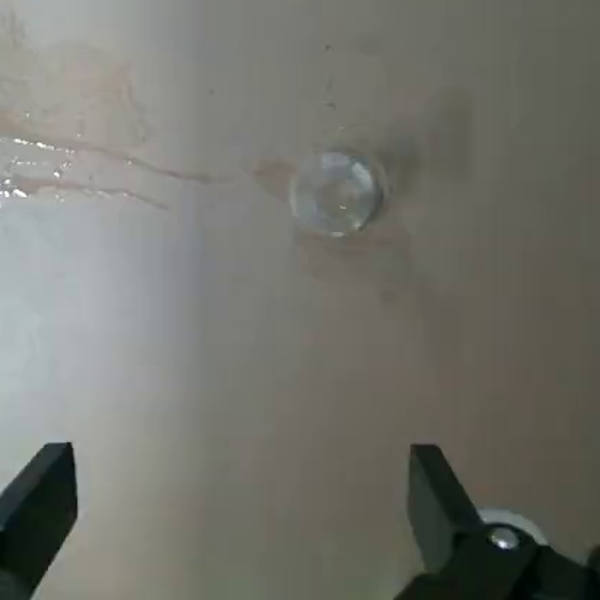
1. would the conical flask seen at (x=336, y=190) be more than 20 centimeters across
no
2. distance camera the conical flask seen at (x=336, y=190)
57.5 centimeters
